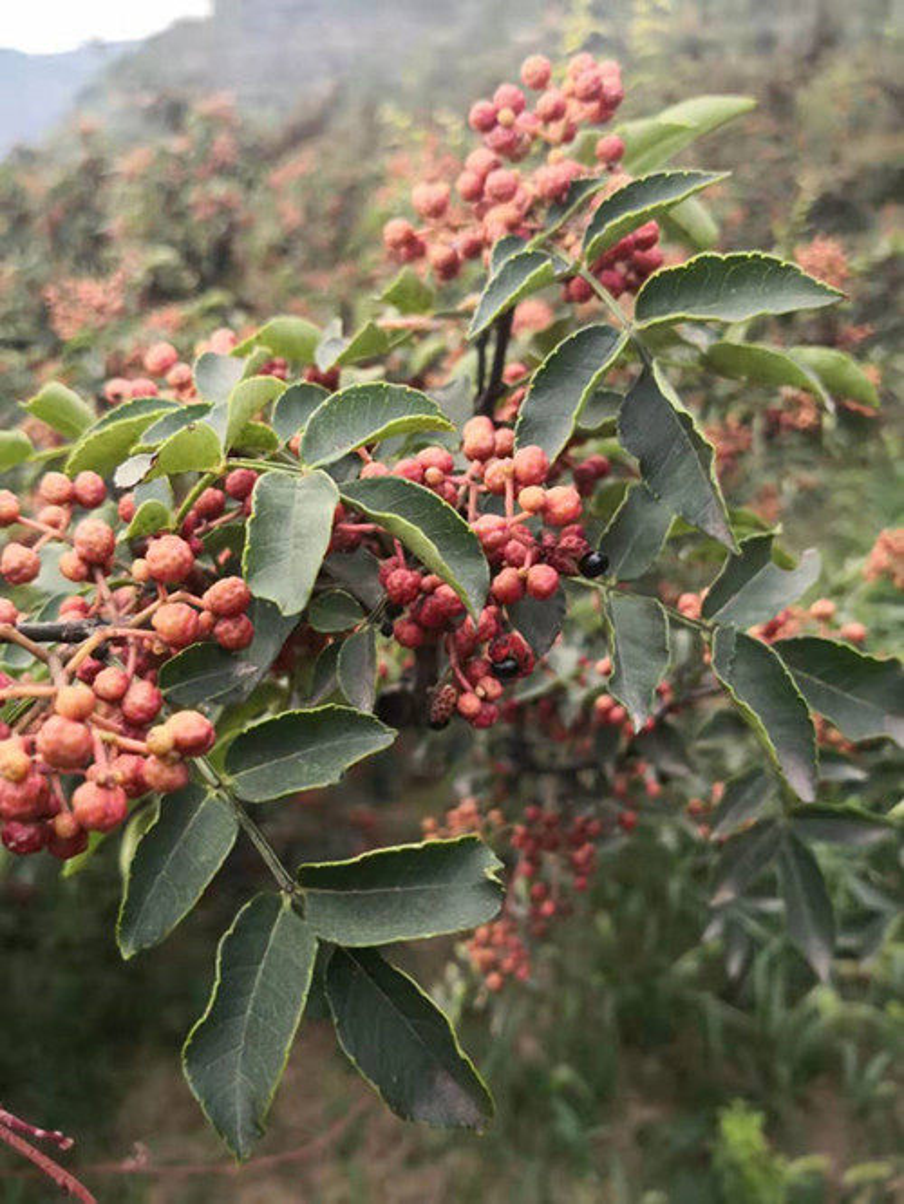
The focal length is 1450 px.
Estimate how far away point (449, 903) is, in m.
0.232
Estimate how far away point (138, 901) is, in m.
0.236
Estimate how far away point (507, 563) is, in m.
0.249
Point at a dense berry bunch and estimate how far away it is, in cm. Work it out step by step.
Location: (510, 557)
Endpoints: (442, 724), (510, 427)
Apparent span = √((510 − 442)² + (724 − 427)²) = 305 px
True span ≈ 5.4 cm
Distance from the camera = focal length × true span ÷ apparent span = 1450 × 5.4 ÷ 305 = 25.7 cm
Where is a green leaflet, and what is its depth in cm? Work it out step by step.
Location: (250, 1018)
Endpoints: (223, 1139), (279, 897)
Apparent span = √((279 − 223)² + (1139 − 897)²) = 248 px
True span ≈ 3.9 cm
Distance from the camera = focal length × true span ÷ apparent span = 1450 × 3.9 ÷ 248 = 22.8 cm
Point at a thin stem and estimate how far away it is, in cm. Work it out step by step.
Location: (252, 830)
Endpoints: (199, 758), (301, 899)
Apparent span = √((301 − 199)² + (899 − 758)²) = 174 px
True span ≈ 3.0 cm
Distance from the camera = focal length × true span ÷ apparent span = 1450 × 3.0 ÷ 174 = 25.0 cm
